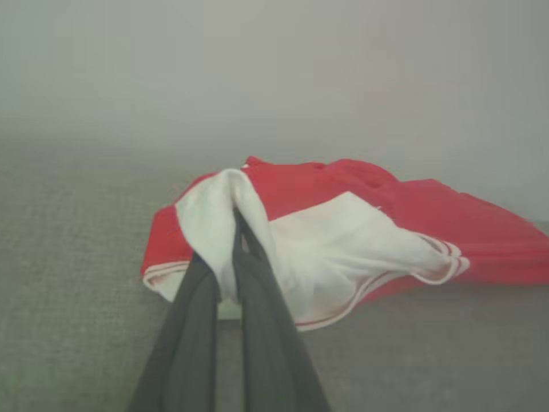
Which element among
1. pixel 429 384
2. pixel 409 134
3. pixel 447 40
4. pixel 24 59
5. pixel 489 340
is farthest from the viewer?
pixel 409 134

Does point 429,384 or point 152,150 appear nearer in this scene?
point 429,384

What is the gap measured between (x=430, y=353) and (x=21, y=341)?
0.242 meters

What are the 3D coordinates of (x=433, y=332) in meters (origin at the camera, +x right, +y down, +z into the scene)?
(0.112, 0.090, 0.214)

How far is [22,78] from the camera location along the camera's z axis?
0.300 m

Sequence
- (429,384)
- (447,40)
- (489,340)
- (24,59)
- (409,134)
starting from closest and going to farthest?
(429,384), (489,340), (24,59), (447,40), (409,134)

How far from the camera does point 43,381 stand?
0.384ft

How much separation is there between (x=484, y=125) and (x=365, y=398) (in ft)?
1.487

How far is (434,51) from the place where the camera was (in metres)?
0.361

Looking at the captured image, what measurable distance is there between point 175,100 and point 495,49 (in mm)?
414

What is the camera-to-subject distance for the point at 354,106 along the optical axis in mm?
397

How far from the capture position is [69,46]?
286 millimetres

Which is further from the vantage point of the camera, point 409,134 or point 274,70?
point 409,134

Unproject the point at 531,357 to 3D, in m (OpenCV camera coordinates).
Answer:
(0.197, 0.117, 0.231)

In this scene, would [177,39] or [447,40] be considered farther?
[447,40]

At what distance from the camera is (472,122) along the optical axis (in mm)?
445

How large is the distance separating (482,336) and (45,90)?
0.518 meters

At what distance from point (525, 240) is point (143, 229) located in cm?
32.8

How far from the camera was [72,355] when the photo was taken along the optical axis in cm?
12.9

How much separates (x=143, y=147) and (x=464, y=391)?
1.382 feet

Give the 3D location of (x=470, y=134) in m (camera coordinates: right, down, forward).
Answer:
(0.301, -0.110, 0.460)

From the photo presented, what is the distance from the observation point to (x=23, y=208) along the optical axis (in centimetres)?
17.7

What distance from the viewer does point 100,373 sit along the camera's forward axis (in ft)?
0.421
